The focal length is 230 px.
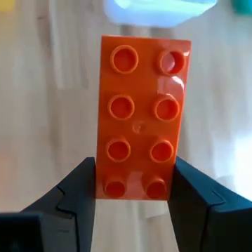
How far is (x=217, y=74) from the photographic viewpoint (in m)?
0.361

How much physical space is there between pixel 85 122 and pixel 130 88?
18.4 cm

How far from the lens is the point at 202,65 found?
0.350 m

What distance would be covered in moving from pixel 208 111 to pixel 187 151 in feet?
0.233

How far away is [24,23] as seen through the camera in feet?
0.783

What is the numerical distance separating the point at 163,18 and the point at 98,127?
9.87 inches

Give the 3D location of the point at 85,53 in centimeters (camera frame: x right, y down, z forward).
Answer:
(-4.9, -8.6, 26.8)

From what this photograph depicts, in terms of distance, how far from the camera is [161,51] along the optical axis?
3.24 inches

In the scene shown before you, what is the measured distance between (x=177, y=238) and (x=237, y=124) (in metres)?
0.330

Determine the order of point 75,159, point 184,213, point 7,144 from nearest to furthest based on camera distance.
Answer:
point 184,213
point 7,144
point 75,159

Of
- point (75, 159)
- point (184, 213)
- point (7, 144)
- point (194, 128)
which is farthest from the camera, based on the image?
point (194, 128)

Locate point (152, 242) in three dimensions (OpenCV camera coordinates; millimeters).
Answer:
(33, 147, 288)

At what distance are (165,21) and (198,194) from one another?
28.2 centimetres

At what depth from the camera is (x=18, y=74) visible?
0.762 feet

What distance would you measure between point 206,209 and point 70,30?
10.06 inches

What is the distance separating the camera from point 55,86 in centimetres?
24.9

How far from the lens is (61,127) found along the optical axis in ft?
0.815

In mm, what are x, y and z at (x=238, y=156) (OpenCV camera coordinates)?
(173, 48, 367)

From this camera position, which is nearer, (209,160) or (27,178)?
(27,178)

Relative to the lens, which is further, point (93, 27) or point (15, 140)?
point (93, 27)

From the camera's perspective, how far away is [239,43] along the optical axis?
1.280 ft

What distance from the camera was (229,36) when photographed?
0.381 m

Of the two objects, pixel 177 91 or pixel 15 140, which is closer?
pixel 177 91
